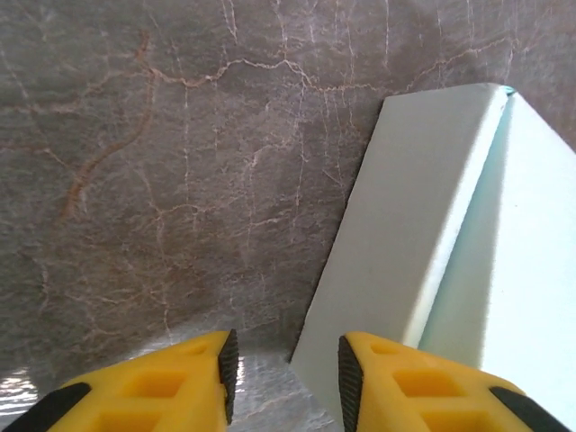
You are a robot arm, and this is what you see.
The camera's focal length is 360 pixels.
range to the box seen at x=423, y=225: 97 mm
farther from camera (the spot at pixel x=249, y=361 vs the spot at pixel x=423, y=305): The spot at pixel x=249, y=361
which farther the spot at pixel x=153, y=373 vs the spot at pixel x=201, y=190: The spot at pixel x=201, y=190
distance the spot at pixel x=218, y=57 to the box seen at x=423, y=225: 71 mm
the spot at pixel x=268, y=22 camera distance: 96 mm
range the spot at pixel x=423, y=305 to the spot at pixel x=201, y=190: 67 mm
